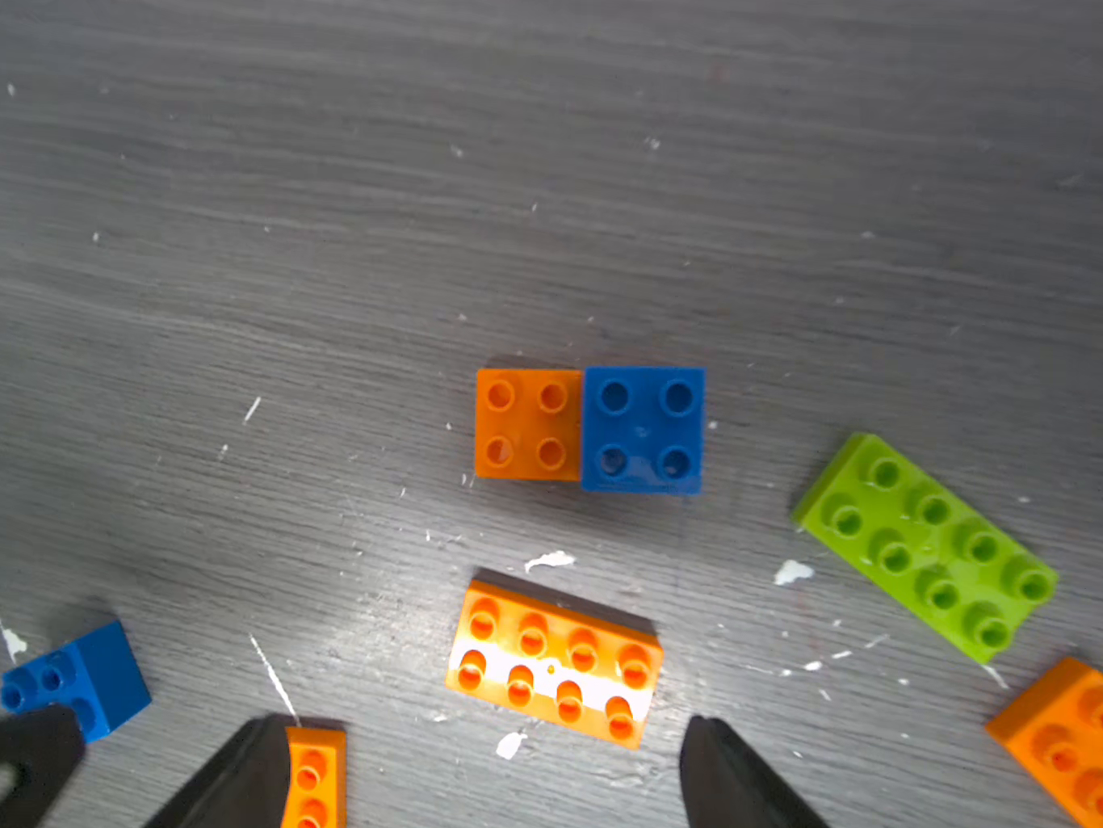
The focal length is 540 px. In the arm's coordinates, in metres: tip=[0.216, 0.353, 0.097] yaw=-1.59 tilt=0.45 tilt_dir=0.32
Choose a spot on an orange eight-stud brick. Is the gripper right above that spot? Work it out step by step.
Orange eight-stud brick: at (552, 664)
Where the gripper would land: (544, 595)
Error right in the picture ≈ 0.002 m
Error up in the picture ≈ -0.019 m
Picture right, in the arm's axes = (cos(yaw), sin(yaw)) = (cos(-1.59), sin(-1.59)) = (-0.019, -1.000)
Picture up, in the arm's axes = (-sin(yaw), cos(yaw)) = (1.000, -0.019)
Move = error right · picture right + error up · picture up = 0.002 · (-0.019, -1.000) + (-0.019) · (1.000, -0.019) = (-0.019, -0.002) m
New position = tip + move = (0.216, 0.353) + (-0.019, -0.002) = (0.197, 0.351) m
Length of the move = √((-0.019)² + (-0.002)²) = 0.019 m
Lined up (within 0.02 m)? 0.019 < 0.02, so yes
